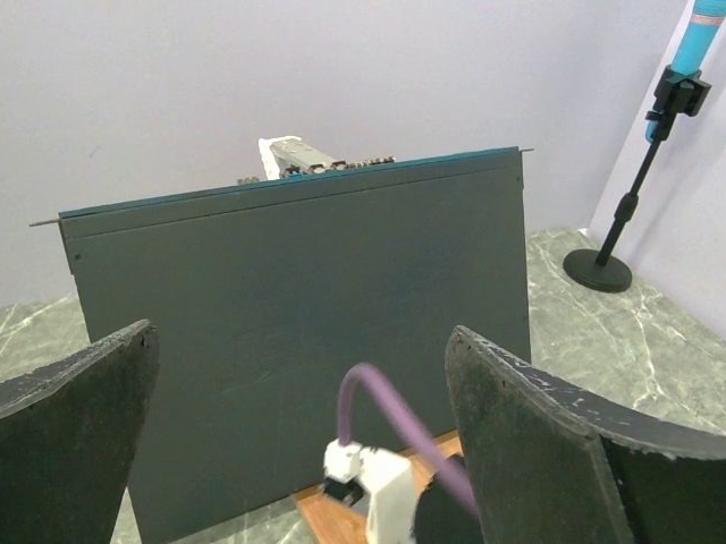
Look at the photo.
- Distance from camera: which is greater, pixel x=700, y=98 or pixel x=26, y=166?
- pixel x=700, y=98
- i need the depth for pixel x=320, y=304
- 445 millimetres
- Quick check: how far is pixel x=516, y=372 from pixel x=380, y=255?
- 362 millimetres
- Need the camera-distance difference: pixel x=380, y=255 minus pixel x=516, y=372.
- 359 millimetres
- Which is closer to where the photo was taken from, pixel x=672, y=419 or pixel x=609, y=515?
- pixel x=609, y=515
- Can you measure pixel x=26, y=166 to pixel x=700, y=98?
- 868 millimetres
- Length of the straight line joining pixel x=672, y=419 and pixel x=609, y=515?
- 671 millimetres
